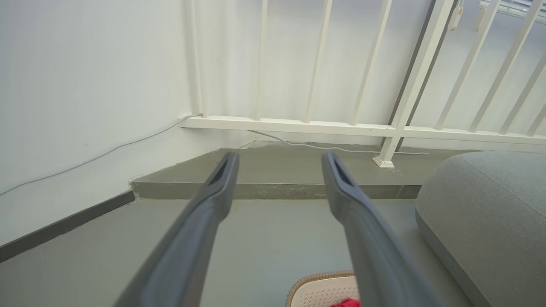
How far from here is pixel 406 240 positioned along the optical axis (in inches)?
25.10

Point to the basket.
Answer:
[319, 289]
